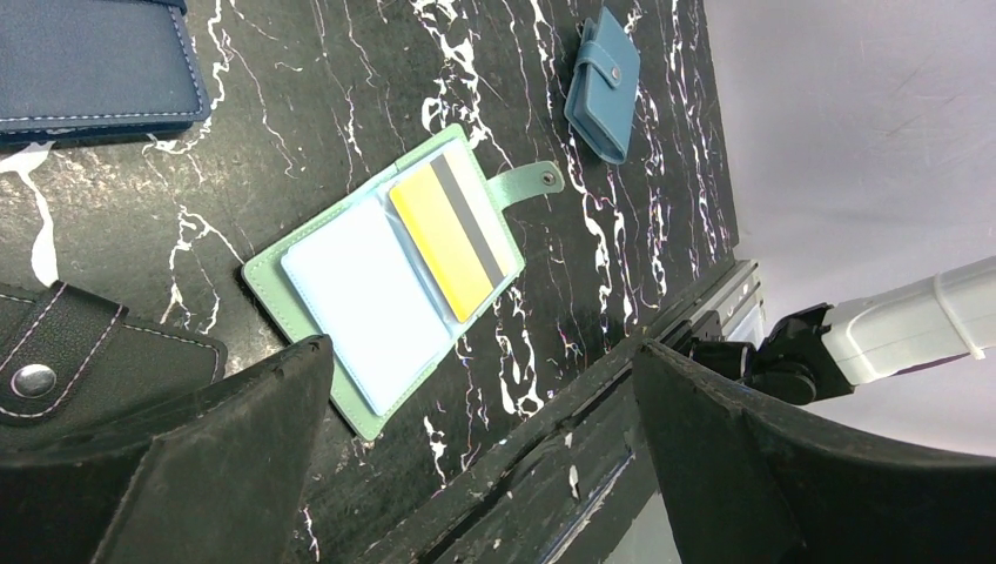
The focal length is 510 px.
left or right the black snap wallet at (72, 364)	left
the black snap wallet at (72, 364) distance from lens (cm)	15.1
